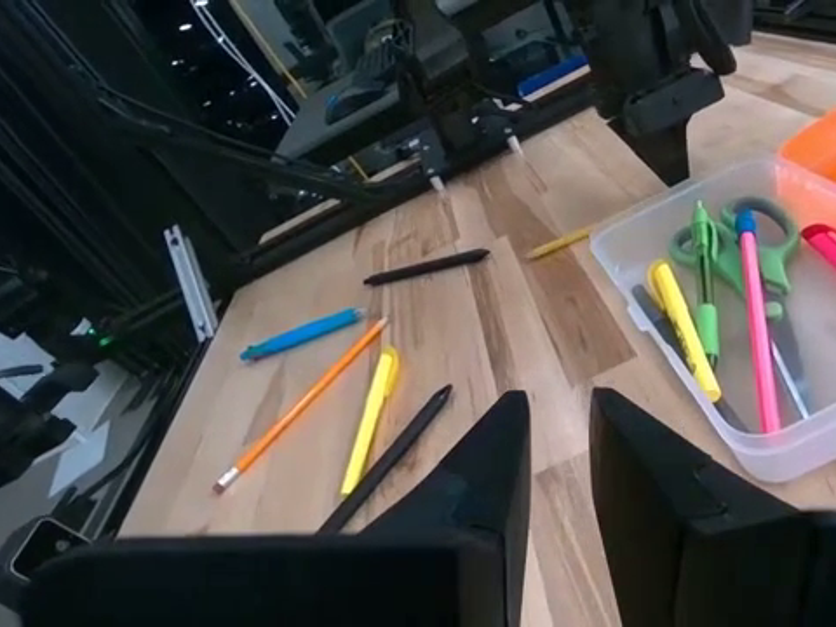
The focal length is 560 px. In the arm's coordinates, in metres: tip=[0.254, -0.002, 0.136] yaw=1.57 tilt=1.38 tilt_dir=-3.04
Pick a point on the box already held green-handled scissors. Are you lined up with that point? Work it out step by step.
Box already held green-handled scissors: at (739, 244)
Where the gripper would land, going straight down: below the image
Gap right in the image ≈ 0.088 m
Gap up in the image ≈ 0.233 m
Image right, in the arm's axes = (cos(yaw), sin(yaw)) = (cos(1.57), sin(1.57)) = (0.001, 1.000)
Image up, in the arm's axes = (-sin(yaw), cos(yaw)) = (-1.000, 0.001)
Move = gap right × image right + gap up × image up = 0.088 × (0.001, 1.000) + 0.233 × (-1.000, 0.001) = (-0.233, 0.088) m
Goal = tip + move = (0.254, -0.002) + (-0.233, 0.088) = (0.021, 0.086) m
Distance to move = √((-0.233)² + 0.088²) = 0.249 m
Lined up (within 0.02 m)? 0.249 ≥ 0.02, so no
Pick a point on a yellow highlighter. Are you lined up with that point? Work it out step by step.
Yellow highlighter: at (685, 323)
Where the gripper would land, going straight down: below the image
Gap right in the image ≈ 0.038 m
Gap up in the image ≈ 0.174 m
Image right, in the arm's axes = (cos(yaw), sin(yaw)) = (cos(1.57), sin(1.57)) = (0.001, 1.000)
Image up, in the arm's axes = (-sin(yaw), cos(yaw)) = (-1.000, 0.001)
Move = gap right × image right + gap up × image up = 0.038 × (0.001, 1.000) + 0.174 × (-1.000, 0.001) = (-0.174, 0.038) m
Goal = tip + move = (0.254, -0.002) + (-0.174, 0.038) = (0.080, 0.036) m
Distance to move = √((-0.174)² + 0.038²) = 0.178 m
Lined up (within 0.02 m)? 0.178 ≥ 0.02, so no
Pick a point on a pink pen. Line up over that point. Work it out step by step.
Pink pen: at (758, 331)
Where the gripper would land, going straight down: below the image
Gap right in the image ≈ 0.069 m
Gap up in the image ≈ 0.150 m
Image right, in the arm's axes = (cos(yaw), sin(yaw)) = (cos(1.57), sin(1.57)) = (0.001, 1.000)
Image up, in the arm's axes = (-sin(yaw), cos(yaw)) = (-1.000, 0.001)
Move = gap right × image right + gap up × image up = 0.069 × (0.001, 1.000) + 0.150 × (-1.000, 0.001) = (-0.150, 0.069) m
Goal = tip + move = (0.254, -0.002) + (-0.150, 0.069) = (0.104, 0.067) m
Distance to move = √((-0.150)² + 0.069²) = 0.165 m
Lined up before moving (within 0.02 m)? 0.165 ≥ 0.02, so no
